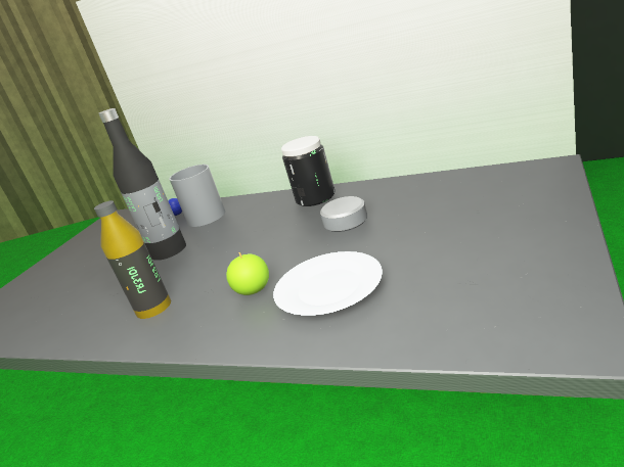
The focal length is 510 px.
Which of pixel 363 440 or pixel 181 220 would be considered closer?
pixel 181 220

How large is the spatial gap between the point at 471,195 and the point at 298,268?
35.0 cm

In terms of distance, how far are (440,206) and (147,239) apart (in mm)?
571

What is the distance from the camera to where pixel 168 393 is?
2.020 meters

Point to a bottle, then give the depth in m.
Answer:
[142, 192], 0.970 m

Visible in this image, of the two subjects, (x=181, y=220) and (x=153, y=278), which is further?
(x=181, y=220)

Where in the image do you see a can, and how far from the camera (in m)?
(344, 214), 0.911 m

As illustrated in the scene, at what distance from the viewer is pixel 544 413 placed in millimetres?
1481

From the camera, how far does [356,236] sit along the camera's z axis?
2.940ft

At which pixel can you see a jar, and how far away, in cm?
(308, 171), 103.2 cm

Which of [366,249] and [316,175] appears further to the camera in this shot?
[316,175]

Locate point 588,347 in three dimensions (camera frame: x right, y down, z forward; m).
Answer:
(0.291, 0.121, 0.531)

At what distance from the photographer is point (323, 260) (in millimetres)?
826

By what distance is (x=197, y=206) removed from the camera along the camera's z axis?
3.679ft

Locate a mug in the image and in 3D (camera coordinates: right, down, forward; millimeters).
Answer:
[197,195], at (-249, -83, 1112)

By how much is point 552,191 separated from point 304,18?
2.332ft

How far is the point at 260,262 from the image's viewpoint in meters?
0.795

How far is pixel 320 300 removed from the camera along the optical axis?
0.737m

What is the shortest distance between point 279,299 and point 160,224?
14.72 inches

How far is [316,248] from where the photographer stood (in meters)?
0.895

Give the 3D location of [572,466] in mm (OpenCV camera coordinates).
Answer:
(679, 609, 1317)
